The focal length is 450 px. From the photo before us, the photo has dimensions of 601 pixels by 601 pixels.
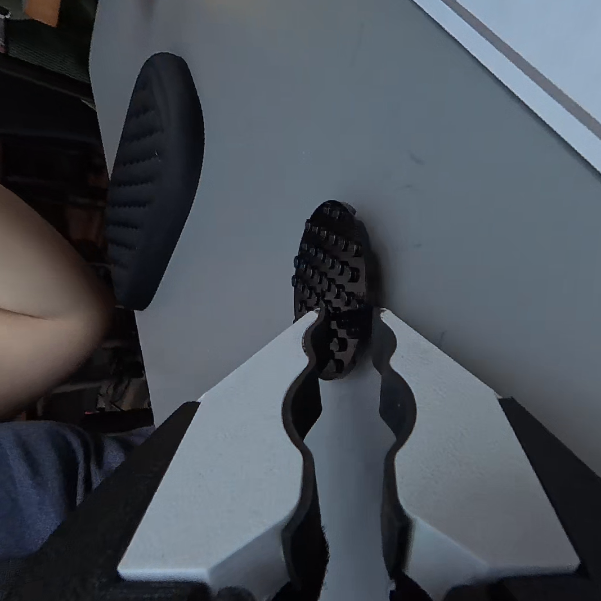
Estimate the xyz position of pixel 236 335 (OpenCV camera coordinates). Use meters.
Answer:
(-0.032, 0.021, 0.248)

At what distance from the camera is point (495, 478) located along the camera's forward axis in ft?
0.232

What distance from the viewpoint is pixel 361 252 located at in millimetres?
146

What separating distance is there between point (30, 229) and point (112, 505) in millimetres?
410

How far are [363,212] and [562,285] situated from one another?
0.080 metres

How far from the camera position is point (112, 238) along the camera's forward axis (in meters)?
0.420

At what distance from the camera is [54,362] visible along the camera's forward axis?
1.499 feet

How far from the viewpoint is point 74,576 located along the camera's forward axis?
63mm

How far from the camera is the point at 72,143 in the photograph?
2612 millimetres

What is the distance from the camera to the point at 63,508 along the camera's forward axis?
1.154 feet

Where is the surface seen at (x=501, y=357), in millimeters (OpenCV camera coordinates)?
(54, 16, 114)

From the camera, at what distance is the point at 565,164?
4.15 inches

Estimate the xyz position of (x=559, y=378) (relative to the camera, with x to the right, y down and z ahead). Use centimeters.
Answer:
(6.3, 1.9, 10.0)

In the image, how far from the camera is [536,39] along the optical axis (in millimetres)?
115
